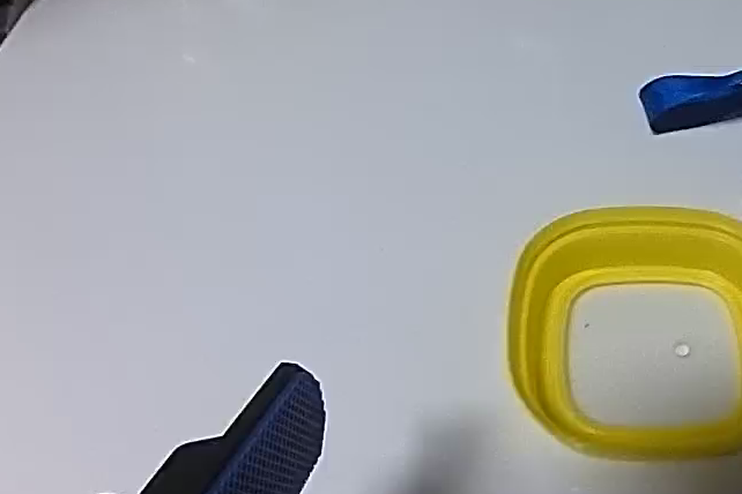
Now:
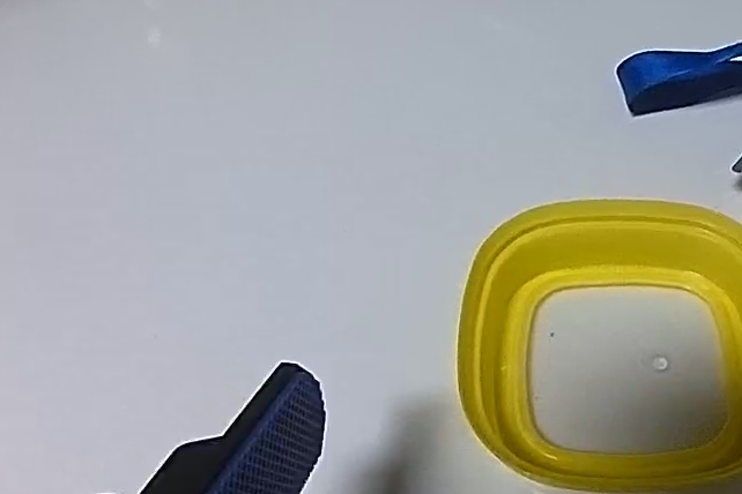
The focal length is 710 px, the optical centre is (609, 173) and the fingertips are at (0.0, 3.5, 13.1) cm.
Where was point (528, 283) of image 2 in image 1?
[565, 280]
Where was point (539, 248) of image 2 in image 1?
[574, 250]
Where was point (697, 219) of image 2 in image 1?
[714, 224]
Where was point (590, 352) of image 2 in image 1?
[621, 340]
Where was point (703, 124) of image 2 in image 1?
[718, 140]
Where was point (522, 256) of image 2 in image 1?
[560, 257]
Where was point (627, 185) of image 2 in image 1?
[650, 193]
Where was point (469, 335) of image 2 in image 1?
[516, 324]
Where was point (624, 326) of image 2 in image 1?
[650, 317]
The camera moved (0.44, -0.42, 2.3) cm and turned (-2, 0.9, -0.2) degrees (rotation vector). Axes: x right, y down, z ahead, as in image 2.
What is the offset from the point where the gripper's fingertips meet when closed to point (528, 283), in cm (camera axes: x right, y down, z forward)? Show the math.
Same point in image 1: (565, 280)
Lens distortion: small
Without the rotation = (565, 280) rotated by (2, -0.9, 0.2) degrees = (554, 255)
Parallax in y = 255 - 283 = -28 px
Pixels from centre = 255 - 173 = 82 px
Depth = (focal length · move down - pixels from centre · move ahead) / parallax = (710 · (-0.42) - 82 · 2.3) / (-28) = (-298.2 - 188.6) / (-28) = -486.8 / (-28) = 17.4 cm
Right of the camera = (x - centre x) · depth / focal length = (528 - 609) · 17.4 / 710 = -2.0 cm
Down from the camera = (y - centre y) · depth / focal length = (283 - 173) · 17.4 / 710 = 2.7 cm
From the fingertips = (right, down, depth) - fingertips = (-2.0, 2.7, 17.4) - (0.0, 3.5, 13.1) = (-2.0, -0.8, 4.3) cm
Between the fingers? no
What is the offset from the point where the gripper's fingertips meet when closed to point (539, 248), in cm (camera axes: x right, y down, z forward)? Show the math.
Same point in image 1: (574, 250)
Lens distortion: small
Without the rotation = (574, 250) rotated by (2, -0.9, 0.2) degrees = (563, 225)
Parallax in x = 563 - 539 = 24 px
Pixels from centre = 563 - 609 = -46 px
Depth = (focal length · move right - pixels from centre · move ahead) / parallax = (710 · 0.44 - (-46) · 2.3) / 24 = (312.4 - (-105.8)) / 24 = 418.2 / 24 = 17.4 cm
Right of the camera = (x - centre x) · depth / focal length = (539 - 609) · 17.4 / 710 = -1.7 cm
Down from the camera = (y - centre y) · depth / focal length = (248 - 173) · 17.4 / 710 = 1.8 cm
From the fingertips = (right, down, depth) - fingertips = (-1.7, 1.8, 17.4) - (0.0, 3.5, 13.1) = (-1.7, -1.7, 4.3) cm
Between the fingers? no
